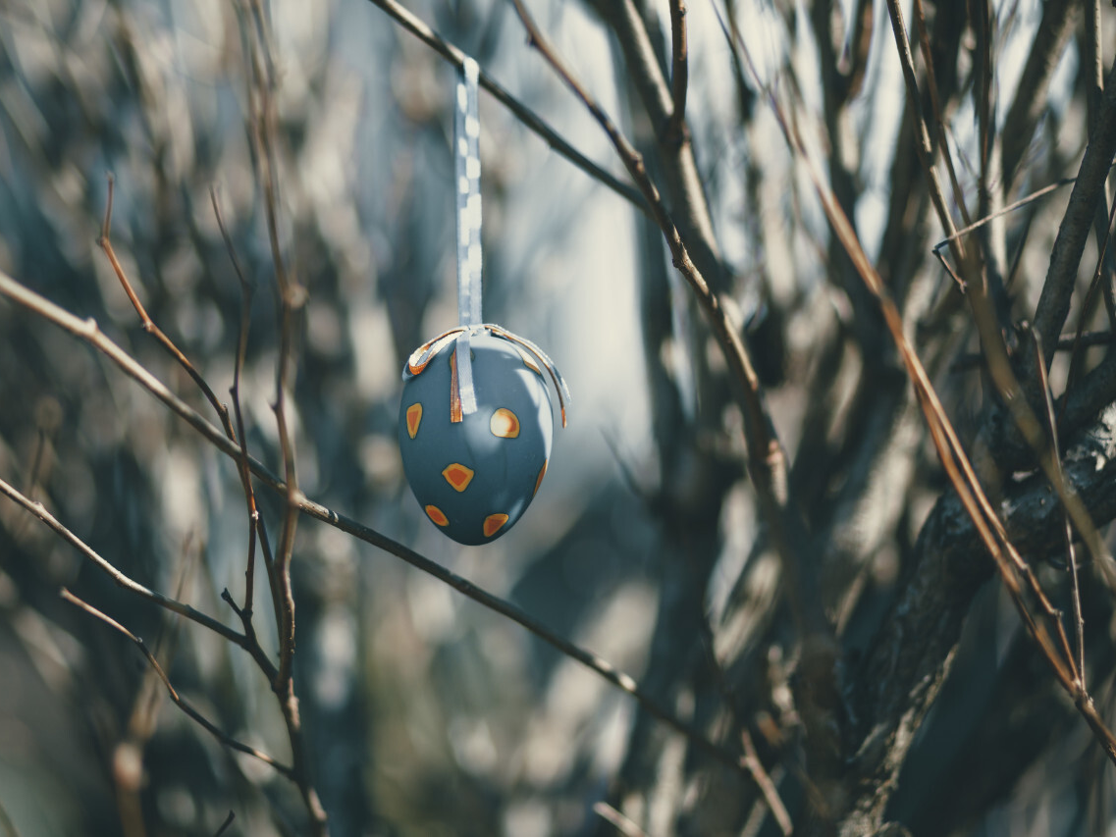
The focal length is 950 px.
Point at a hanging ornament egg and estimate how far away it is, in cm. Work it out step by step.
Location: (477, 444)
Endpoints: (472, 545), (479, 331)
Span in the image = √((479 - 472)² + (545 - 331)²) = 214 px
Real span ≈ 6.3 cm
Depth = focal length · real span / span in the image = 950 · 6.3 / 214 = 28.0 cm
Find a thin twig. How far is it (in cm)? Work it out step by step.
Location: (236, 396)
Endpoints: (213, 188), (250, 611)
Span in the image = √((250 - 213)² + (611 - 188)²) = 425 px
Real span ≈ 10.5 cm
Depth = focal length · real span / span in the image = 950 · 10.5 / 425 = 23.5 cm
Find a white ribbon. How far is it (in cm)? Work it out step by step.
Location: (468, 224)
Endpoints: (460, 420), (468, 55)
Span in the image = √((468 - 460)² + (420 - 55)²) = 365 px
Real span ≈ 10.5 cm
Depth = focal length · real span / span in the image = 950 · 10.5 / 365 = 27.3 cm
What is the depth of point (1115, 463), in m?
0.27
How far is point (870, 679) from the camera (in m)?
0.31
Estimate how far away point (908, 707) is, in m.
0.30
